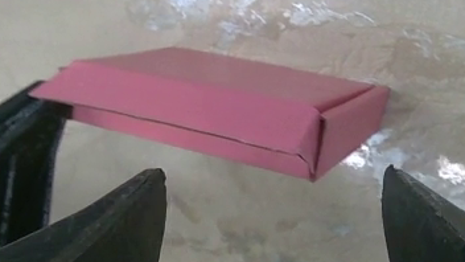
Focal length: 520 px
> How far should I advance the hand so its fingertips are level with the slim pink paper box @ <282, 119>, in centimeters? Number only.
3.6
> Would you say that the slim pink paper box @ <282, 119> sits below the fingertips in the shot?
no
